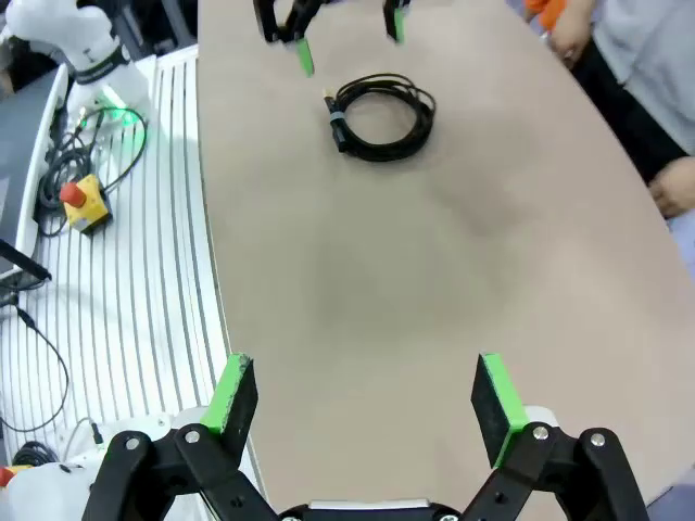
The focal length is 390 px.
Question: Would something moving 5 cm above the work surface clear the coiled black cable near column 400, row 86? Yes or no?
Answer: yes

